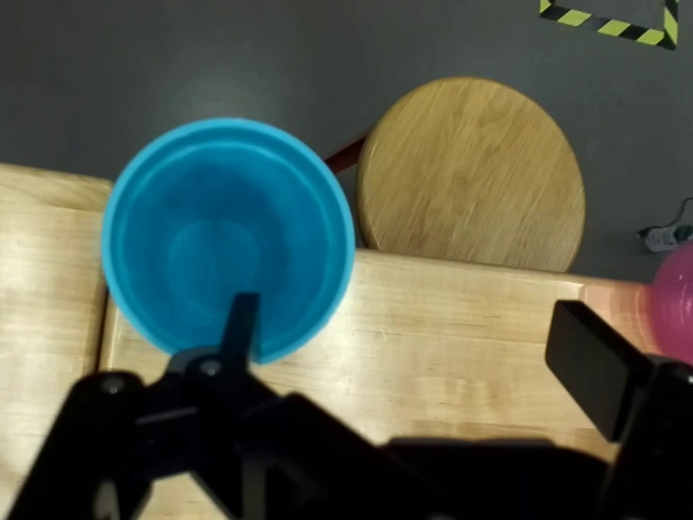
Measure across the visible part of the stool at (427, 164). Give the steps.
True size ≈ 38.2 cm
Opposite edges: (334, 154), (582, 182)
Size in the image = √((582 - 334)² + (182 - 154)²) = 250 px
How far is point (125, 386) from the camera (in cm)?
10.3
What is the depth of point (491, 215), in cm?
70.4
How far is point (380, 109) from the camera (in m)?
1.449
